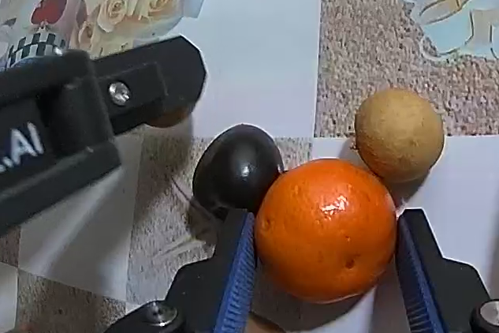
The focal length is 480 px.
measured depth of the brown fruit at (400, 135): 4.6in
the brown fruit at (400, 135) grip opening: 0.9in
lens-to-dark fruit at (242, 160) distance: 5.1in
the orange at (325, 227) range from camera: 4.3in
